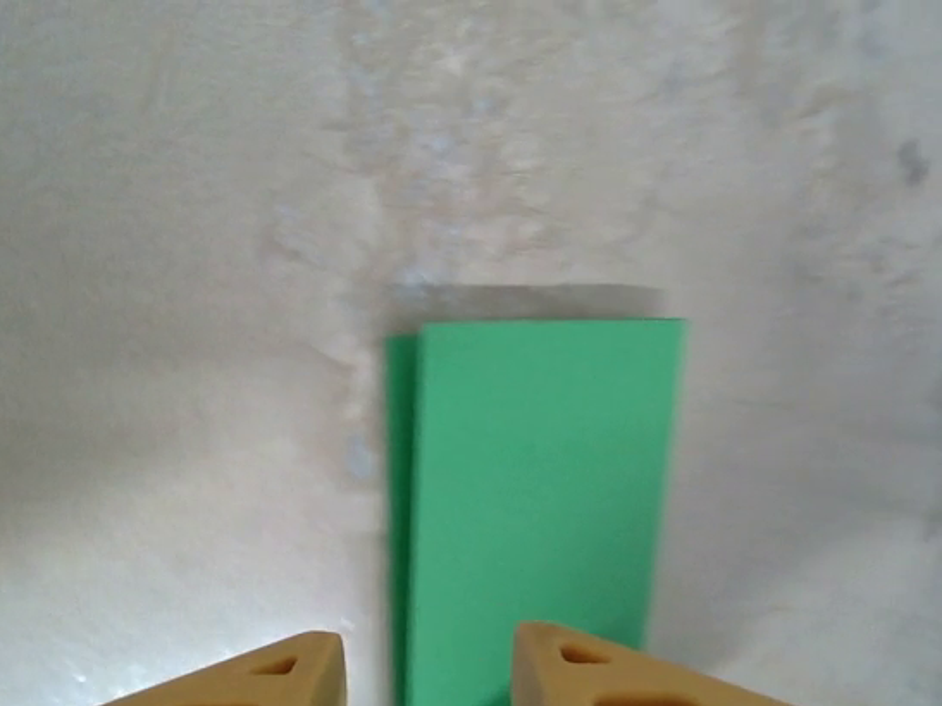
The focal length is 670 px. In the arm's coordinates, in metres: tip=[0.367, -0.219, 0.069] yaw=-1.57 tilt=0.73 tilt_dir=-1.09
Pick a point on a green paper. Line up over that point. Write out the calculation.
Green paper: pixel (545, 517)
Going straight down, the gripper lands at: (260, 549)
Gap right in the picture ≈ 0.081 m
Gap up in the picture ≈ -0.007 m, ignoring height (the point only appears above the landing spot because of the viewpoint)
Picture right, in the arm's axes = (cos(yaw), sin(yaw)) = (cos(-1.57), sin(-1.57)) = (0.001, -1.000)
Picture up, in the arm's axes = (-sin(yaw), cos(yaw)) = (1.000, 0.001)
Move = gap right × picture right + gap up × picture up = 0.081 × (0.001, -1.000) + (-0.007) × (1.000, 0.001) = (-0.007, -0.081) m
Goal = tip + move = (0.367, -0.219) + (-0.007, -0.081) = (0.360, -0.300) m
Distance to move = √((-0.007)² + (-0.081)²) = 0.081 m
Lined up before the move (within 0.02 m)? 0.081 ≥ 0.02, so no
